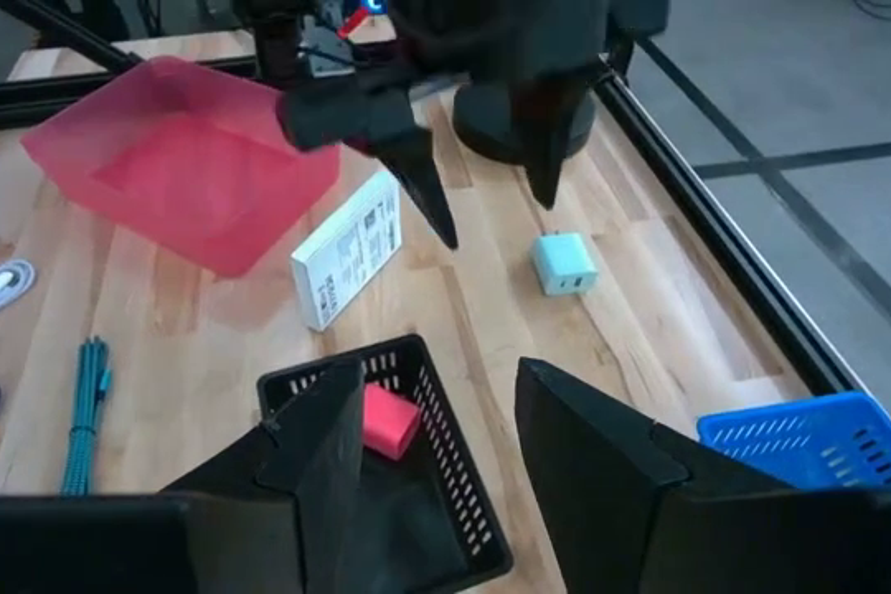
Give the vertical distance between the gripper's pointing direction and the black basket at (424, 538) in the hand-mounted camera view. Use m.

down: 0.207 metres

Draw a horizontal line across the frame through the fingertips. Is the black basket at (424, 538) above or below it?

below

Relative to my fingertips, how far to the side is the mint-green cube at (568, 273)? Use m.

right: 0.128 metres

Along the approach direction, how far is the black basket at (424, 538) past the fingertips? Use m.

0.166 metres

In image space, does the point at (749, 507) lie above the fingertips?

no

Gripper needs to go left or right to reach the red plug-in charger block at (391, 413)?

left

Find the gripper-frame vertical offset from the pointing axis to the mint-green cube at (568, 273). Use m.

down: 0.083 metres

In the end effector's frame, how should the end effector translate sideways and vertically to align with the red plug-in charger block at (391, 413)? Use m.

left: 0.015 metres, down: 0.144 metres

